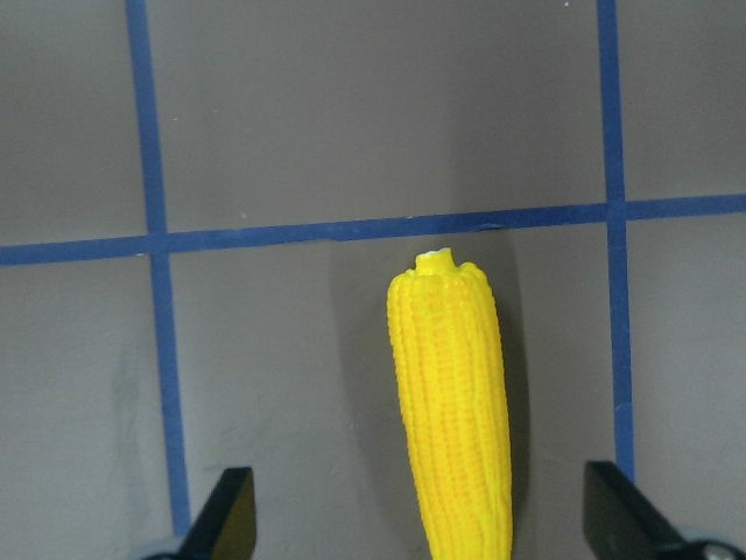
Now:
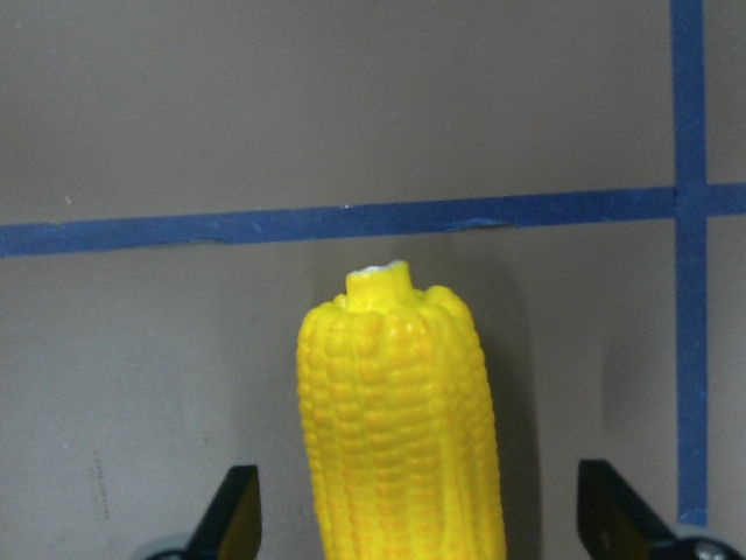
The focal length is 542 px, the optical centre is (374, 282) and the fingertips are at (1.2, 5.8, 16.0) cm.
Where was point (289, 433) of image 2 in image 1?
[372, 358]
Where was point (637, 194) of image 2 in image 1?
[583, 207]
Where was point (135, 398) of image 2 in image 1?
[280, 338]
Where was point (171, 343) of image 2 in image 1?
[303, 303]
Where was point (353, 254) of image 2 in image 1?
[413, 246]
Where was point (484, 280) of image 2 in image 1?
[493, 260]
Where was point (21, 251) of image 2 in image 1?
[214, 246]
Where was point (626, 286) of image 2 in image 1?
[578, 264]
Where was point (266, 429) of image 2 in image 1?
[360, 355]
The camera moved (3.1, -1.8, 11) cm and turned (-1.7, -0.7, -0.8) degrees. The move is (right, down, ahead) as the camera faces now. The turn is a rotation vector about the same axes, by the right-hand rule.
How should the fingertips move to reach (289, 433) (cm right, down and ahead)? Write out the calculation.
In image 1: (372, 358)
Lens distortion: small
Corrected for the turn = (372, 358) rotated by (1.7, 0.7, 0.8) degrees = (378, 342)
Parallax in y = 342 − 433 = -91 px
Pixels from centre = 342 − 282 = 60 px
Depth = (focal length × move down − pixels from centre × move ahead) / parallax = (542 × (-1.8) − 60 × 11) / (-91) = (-975.6 − 660) / (-91) = -1635.6 / (-91) = 18.0 cm
Right of the camera = (x − centre x) × depth / focal length = (289 − 374) × 18.0 / 542 = -2.8 cm
Down from the camera = (y − centre y) × depth / focal length = (433 − 282) × 18.0 / 542 = 5.0 cm
From the fingertips = (right, down, depth) − fingertips = (-2.8, 5.0, 18.0) − (1.2, 5.8, 16.0) = (-4.0, -0.8, 2.0) cm
If I closed now, would that point be between the fingertips? no
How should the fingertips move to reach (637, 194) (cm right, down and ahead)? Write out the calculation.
In image 1: (583, 207)
Lens distortion: small
Corrected for the turn = (583, 207) rotated by (1.7, 0.7, 0.8) degrees = (593, 193)
Parallax in x = 593 − 637 = -44 px
Pixels from centre = 593 − 374 = 219 px
Depth = (focal length × move right − pixels from centre × move ahead) / parallax = (542 × 3.1 − 219 × 11) / (-44) = (1680.2 − 2409) / (-44) = -728.8 / (-44) = 16.6 cm
Right of the camera = (x − centre x) × depth / focal length = (637 − 374) × 16.6 / 542 = 8.1 cm
Down from the camera = (y − centre y) × depth / focal length = (194 − 282) × 16.6 / 542 = -2.7 cm
From the fingertips = (right, down, depth) − fingertips = (8.1, -2.7, 16.6) − (1.2, 5.8, 16.0) = (6.9, -8.5, 0.6) cm
If I closed now, would that point be between the fingertips? no
